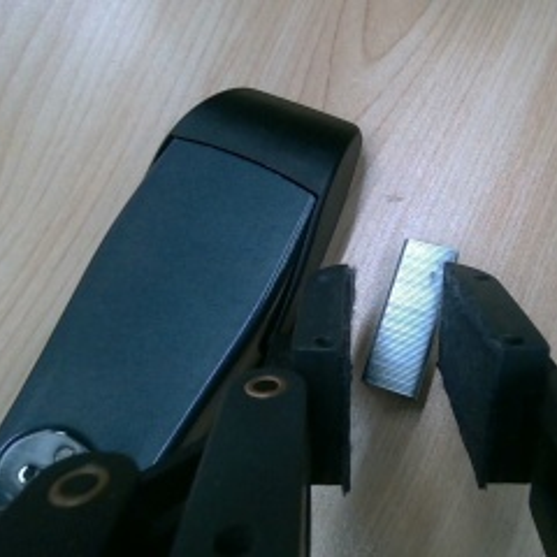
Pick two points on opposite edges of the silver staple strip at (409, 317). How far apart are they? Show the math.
Actual size ≈ 3.4 cm
Edge pixels: (390, 390), (429, 244)
Size in pixels = sqrt((429 - 390)^2 + (390 - 244)^2) = 151 px
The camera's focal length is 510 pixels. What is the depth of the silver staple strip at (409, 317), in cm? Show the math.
Distance from the camera = focal length * actual size / size in pixels = 510 * 3.4 / 151 = 11.5 cm
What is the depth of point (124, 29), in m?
0.166
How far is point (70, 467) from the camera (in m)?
0.062
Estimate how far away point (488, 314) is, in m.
0.078
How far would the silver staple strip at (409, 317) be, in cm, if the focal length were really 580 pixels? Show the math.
Distance from the camera = focal length * actual size / size in pixels = 580 * 3.4 / 151 = 13.1 cm
